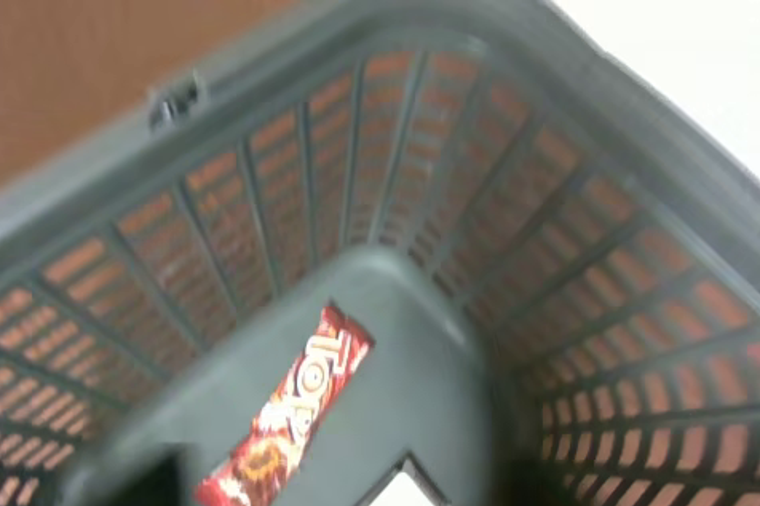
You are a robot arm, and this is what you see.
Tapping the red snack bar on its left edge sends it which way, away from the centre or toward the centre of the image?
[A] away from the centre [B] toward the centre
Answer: [B] toward the centre
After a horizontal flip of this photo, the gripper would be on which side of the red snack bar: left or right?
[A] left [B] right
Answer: [A] left
